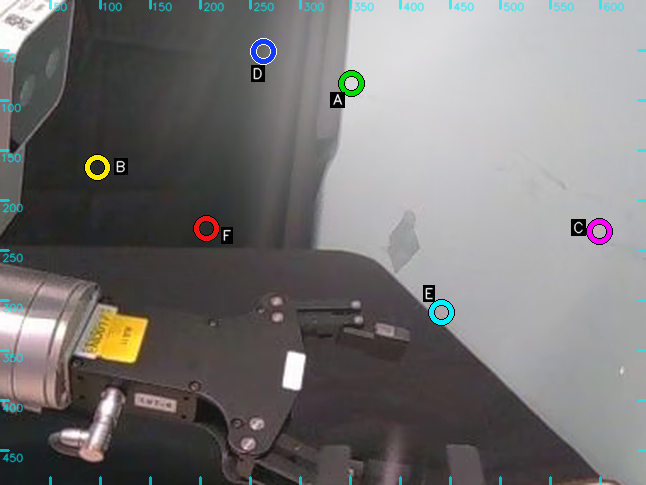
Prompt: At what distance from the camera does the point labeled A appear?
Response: 92.2 cm.

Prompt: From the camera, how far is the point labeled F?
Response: 102.7 cm.

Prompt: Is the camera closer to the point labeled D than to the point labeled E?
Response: Nope.

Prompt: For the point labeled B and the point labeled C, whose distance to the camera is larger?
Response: The point labeled B.

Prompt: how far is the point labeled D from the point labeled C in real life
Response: 61.5 cm.

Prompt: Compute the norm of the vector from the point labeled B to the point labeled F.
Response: 18.4 cm.

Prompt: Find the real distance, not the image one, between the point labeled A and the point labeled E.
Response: 38.2 cm.

